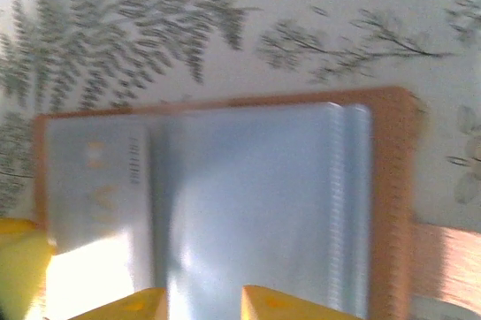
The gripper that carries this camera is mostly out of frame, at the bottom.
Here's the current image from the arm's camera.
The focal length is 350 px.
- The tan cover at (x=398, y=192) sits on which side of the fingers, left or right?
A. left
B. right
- B. right
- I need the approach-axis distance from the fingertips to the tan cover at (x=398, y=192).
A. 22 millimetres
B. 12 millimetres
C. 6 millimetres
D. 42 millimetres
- A. 22 millimetres
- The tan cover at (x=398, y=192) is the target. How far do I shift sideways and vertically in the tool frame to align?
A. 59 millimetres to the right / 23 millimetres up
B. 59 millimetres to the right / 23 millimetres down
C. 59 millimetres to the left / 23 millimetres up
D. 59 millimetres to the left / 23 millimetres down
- A. 59 millimetres to the right / 23 millimetres up
